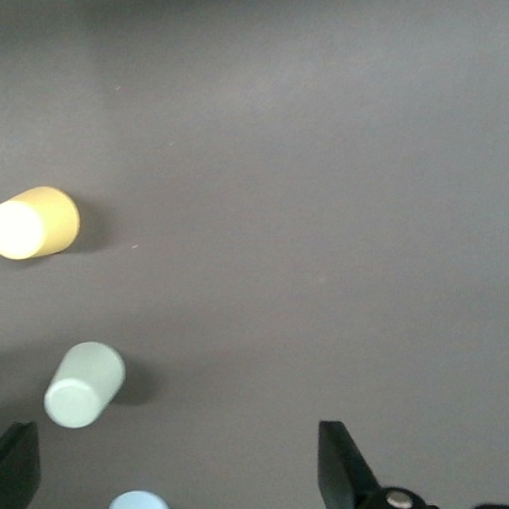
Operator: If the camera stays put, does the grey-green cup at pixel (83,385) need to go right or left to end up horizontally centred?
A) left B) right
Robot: B) right
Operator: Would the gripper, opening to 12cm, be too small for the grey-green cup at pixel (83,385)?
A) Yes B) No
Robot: B) No
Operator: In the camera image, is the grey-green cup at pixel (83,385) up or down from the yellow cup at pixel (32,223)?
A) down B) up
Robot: A) down
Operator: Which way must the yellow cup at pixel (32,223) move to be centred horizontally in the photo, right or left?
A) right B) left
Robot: A) right
